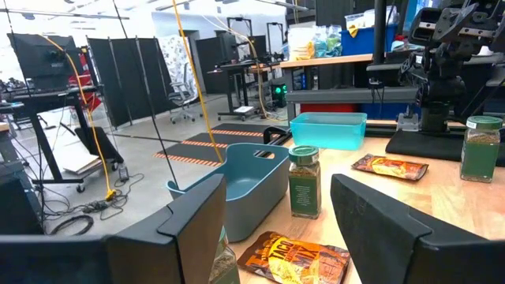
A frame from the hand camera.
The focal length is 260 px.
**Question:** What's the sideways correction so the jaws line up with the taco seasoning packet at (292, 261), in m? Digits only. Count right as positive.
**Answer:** +0.034

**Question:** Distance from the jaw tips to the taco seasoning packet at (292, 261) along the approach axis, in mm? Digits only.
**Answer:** 138

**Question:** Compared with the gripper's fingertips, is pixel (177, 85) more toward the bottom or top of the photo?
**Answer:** top

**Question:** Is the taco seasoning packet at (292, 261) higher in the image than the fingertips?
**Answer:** no

